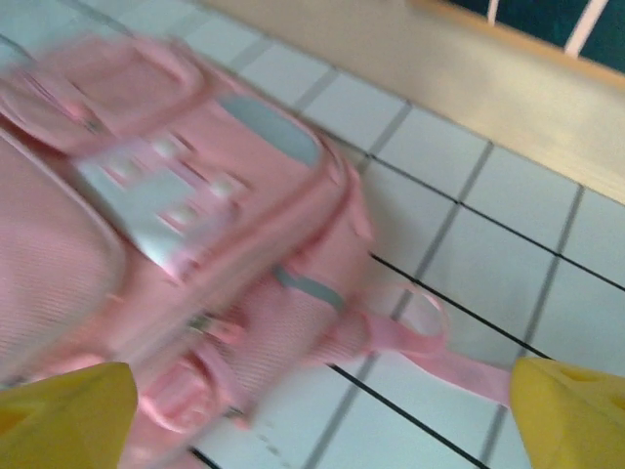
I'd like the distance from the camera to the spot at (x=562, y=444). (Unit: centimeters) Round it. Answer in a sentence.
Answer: From the lens, the spot at (x=562, y=444) is about 8 centimeters away.
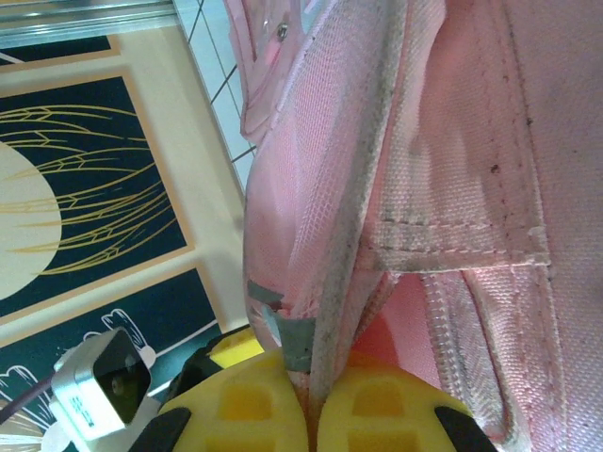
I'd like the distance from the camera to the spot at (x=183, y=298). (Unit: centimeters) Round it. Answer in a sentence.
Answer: From the lens, the spot at (x=183, y=298) is about 66 centimeters away.
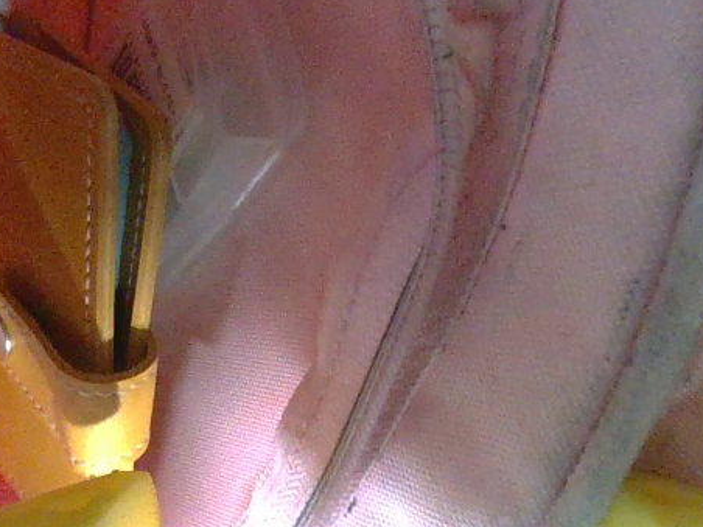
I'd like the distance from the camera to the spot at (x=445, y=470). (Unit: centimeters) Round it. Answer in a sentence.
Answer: From the lens, the spot at (x=445, y=470) is about 9 centimeters away.
